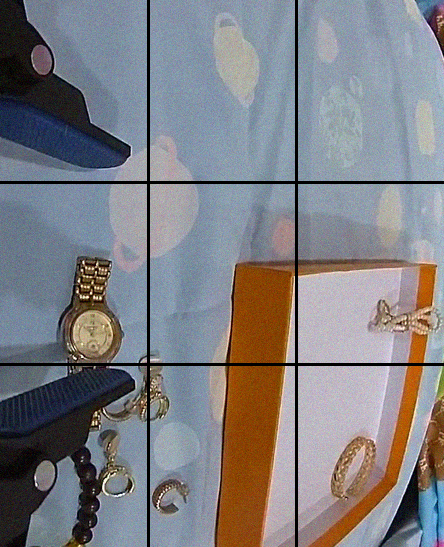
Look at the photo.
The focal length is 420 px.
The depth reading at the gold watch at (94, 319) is 0.138 metres.
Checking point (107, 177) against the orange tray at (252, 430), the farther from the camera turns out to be the orange tray at (252, 430).
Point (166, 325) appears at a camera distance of 0.164 metres.
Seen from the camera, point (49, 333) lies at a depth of 0.132 metres.
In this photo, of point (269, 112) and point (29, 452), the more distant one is point (269, 112).
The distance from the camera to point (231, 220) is 0.182 metres.
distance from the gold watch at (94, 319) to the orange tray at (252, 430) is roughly 0.089 metres
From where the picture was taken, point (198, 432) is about 0.182 metres away.
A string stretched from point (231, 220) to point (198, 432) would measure 0.097 metres.
